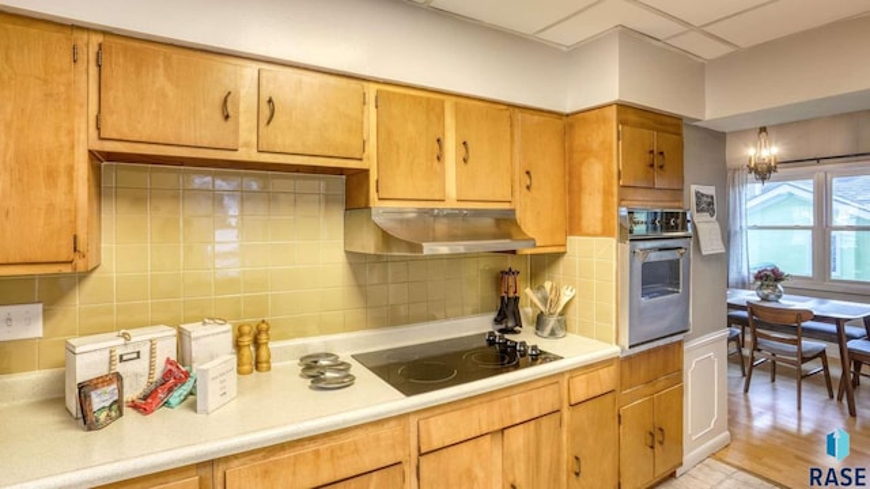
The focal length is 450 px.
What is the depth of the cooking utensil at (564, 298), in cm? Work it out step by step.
Opposite edges: (575, 288), (555, 312)
Real size ≈ 16.9 cm
Size in pixels = √((575 − 555)² + (312 − 288)²) = 31 px
Depth = focal length × real size / size in pixels = 450 × 16.9 / 31 = 245.3 cm
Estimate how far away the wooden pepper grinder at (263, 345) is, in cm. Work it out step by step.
Opposite edges: (262, 319), (262, 372)
Real size ≈ 22.4 cm
Size in pixels = 372 − 319 = 53 px
Depth = focal length × real size / size in pixels = 450 × 22.4 / 53 = 190.2 cm
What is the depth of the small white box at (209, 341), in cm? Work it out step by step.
Opposite edges: (177, 344), (233, 344)
Real size ≈ 21.2 cm
Size in pixels = 233 − 177 = 56 px
Depth = focal length × real size / size in pixels = 450 × 21.2 / 56 = 170.4 cm
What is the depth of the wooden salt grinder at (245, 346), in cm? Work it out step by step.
Opposite edges: (245, 323), (244, 375)
Real size ≈ 21.3 cm
Size in pixels = √((245 − 244)² + (375 − 323)²) = 52 px
Depth = focal length × real size / size in pixels = 450 × 21.3 / 52 = 184.3 cm
